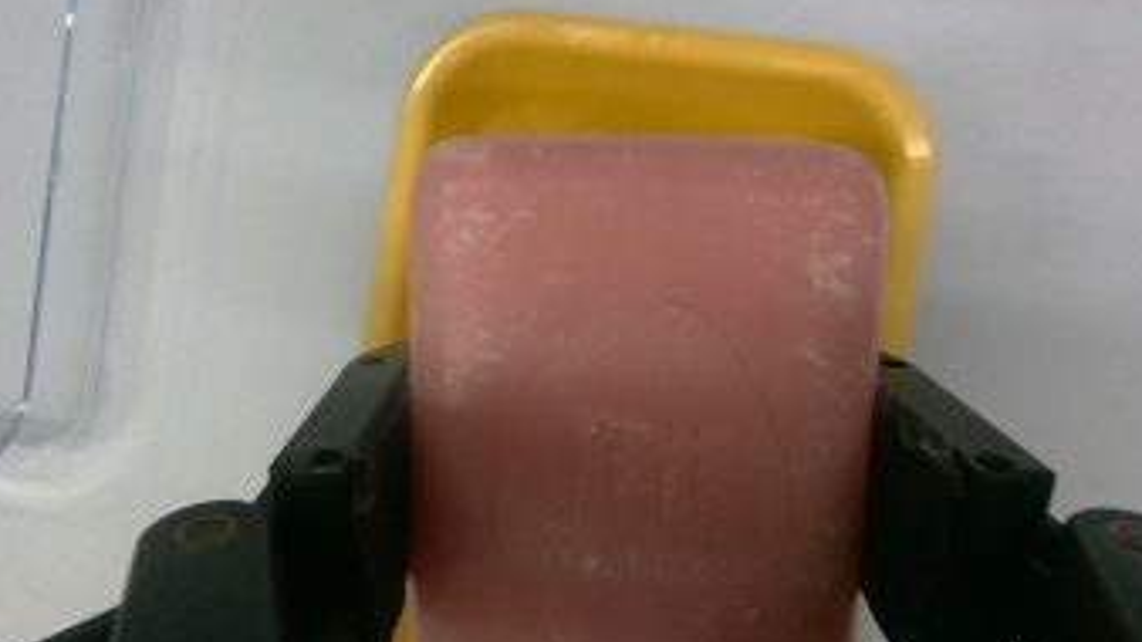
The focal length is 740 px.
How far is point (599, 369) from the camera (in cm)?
6.7
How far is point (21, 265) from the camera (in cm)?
17.8
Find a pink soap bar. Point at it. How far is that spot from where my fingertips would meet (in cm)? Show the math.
Where the fingertips would meet: pixel (607, 407), depth: about 11.2 cm
Pink soap bar: pixel (647, 272), depth: about 6.8 cm
Ahead = object depth - fingertip depth = 6.8 - 11.2 = -4.4 cm
Right of the fingertips: about 0.0 cm
Down from the fingertips: about -1.5 cm
Distance = sqrt(ahead^2 + right^2 + down^2) = sqrt((-4.4)^2 + 0.0^2 + (-1.5)^2) = 4.6 cm
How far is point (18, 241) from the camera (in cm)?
17.8
